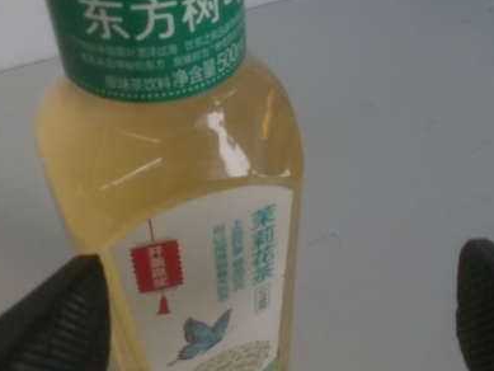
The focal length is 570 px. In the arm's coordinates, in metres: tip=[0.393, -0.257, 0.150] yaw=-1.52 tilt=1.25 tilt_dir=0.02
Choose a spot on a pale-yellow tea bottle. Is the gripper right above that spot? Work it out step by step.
Pale-yellow tea bottle: pixel (170, 142)
Where the gripper would land: below the picture
Offset right in the picture: about -0.028 m
Offset up in the picture: about 0.040 m
Picture right, in the arm's axes = (cos(yaw), sin(yaw)) = (cos(-1.52), sin(-1.52)) = (0.051, -0.999)
Picture up, in the arm's axes = (-sin(yaw), cos(yaw)) = (0.999, 0.051)
Move = offset right * picture right + offset up * picture up = -0.028 * (0.051, -0.999) + 0.040 * (0.999, 0.051) = (0.039, 0.030) m
New position = tip + move = (0.393, -0.257) + (0.039, 0.030) = (0.432, -0.227) m
Distance to move = sqrt(0.039^2 + 0.030^2) = 0.049 m
Lined up (within 0.02 m)? 0.049 >= 0.02, so no
